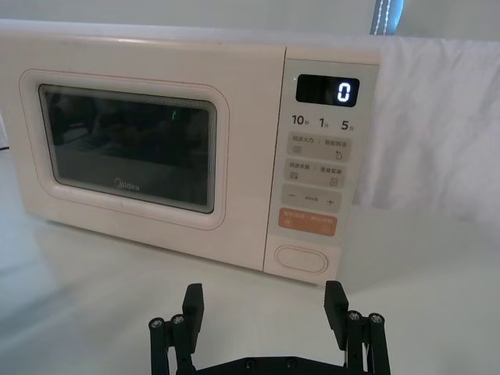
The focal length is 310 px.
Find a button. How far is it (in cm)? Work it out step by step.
Pixel: (292, 257)
Opposite edges: (275, 253), (327, 264)
Size in the image = sqrt((327 - 275)**2 + (264 - 253)**2) = 53 px
True size ~ 5.7 cm
Distance from the camera = focal length * true size / size in the image = 310 * 5.7 / 53 = 33.3 cm
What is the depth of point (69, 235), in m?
0.414
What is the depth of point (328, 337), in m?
0.294
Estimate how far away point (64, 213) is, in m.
0.412
